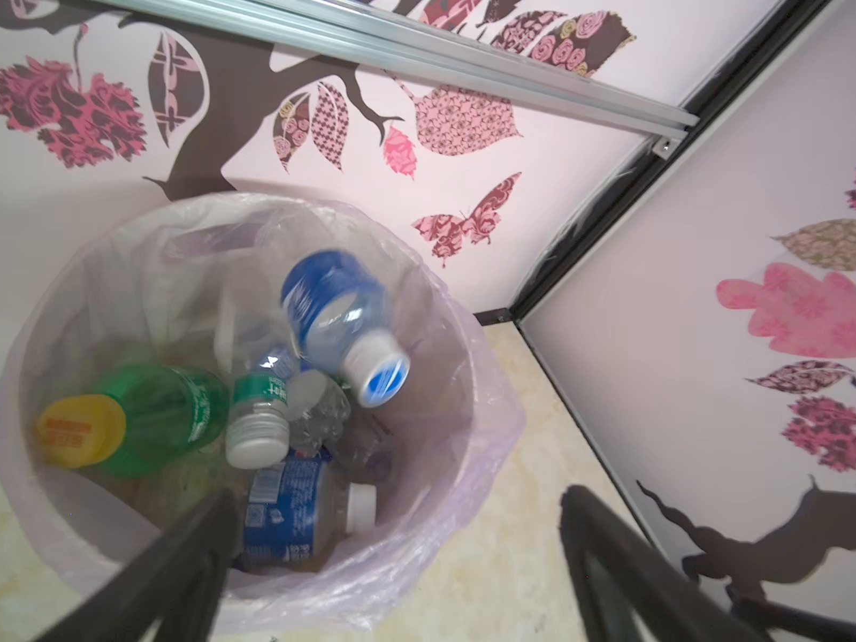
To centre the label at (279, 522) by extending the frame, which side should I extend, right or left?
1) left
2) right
1) left
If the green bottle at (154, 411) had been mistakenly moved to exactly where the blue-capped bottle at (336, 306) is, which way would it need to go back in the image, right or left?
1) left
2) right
1) left
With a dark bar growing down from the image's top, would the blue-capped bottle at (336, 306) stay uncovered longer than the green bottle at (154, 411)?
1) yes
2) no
2) no
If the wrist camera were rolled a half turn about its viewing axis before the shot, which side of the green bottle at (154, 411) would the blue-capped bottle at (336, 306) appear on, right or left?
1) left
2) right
1) left
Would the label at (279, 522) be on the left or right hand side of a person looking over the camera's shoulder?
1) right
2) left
2) left
